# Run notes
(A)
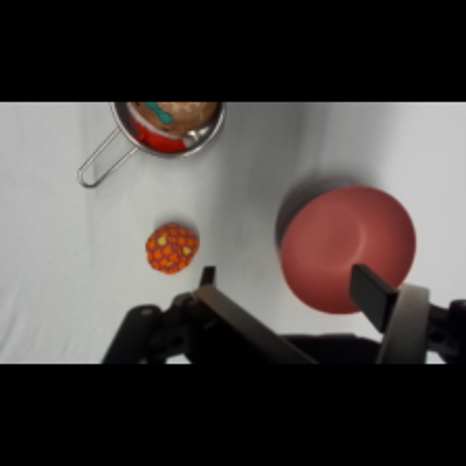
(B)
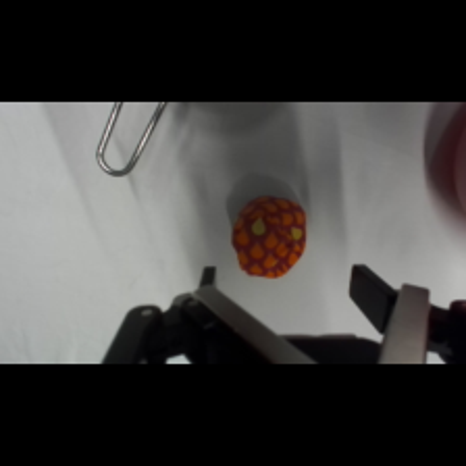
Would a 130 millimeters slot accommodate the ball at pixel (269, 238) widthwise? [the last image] yes
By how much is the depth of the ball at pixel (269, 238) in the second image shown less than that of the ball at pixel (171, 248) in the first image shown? 138 millimeters
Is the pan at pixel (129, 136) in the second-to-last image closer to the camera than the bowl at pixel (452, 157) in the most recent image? no
